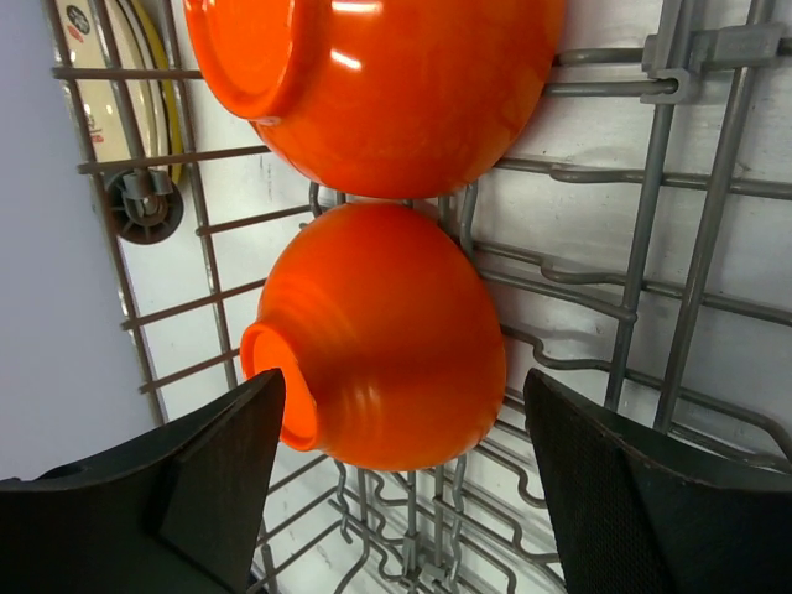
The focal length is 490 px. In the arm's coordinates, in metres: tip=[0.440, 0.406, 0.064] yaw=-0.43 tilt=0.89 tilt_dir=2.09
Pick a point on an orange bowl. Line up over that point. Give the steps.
Orange bowl: pixel (386, 98)
Spot straight below the gripper: (403, 362)
Offset right in the image ≈ 0.000 m
Offset up in the image ≈ 0.075 m
Image right, in the arm's axes = (cos(yaw), sin(yaw)) = (cos(-0.43), sin(-0.43)) = (0.909, -0.417)
Image up, in the arm's axes = (-sin(yaw), cos(yaw)) = (0.417, 0.909)
Move = offset right * image right + offset up * image up = 0.000 * (0.909, -0.417) + 0.075 * (0.417, 0.909) = (0.031, 0.068) m
Goal = tip + move = (0.440, 0.406) + (0.031, 0.068) = (0.471, 0.474) m
Length of the move = sqrt(0.031^2 + 0.068^2) = 0.075 m
Lined up before moving (within 0.02 m)? 0.075 >= 0.02, so no
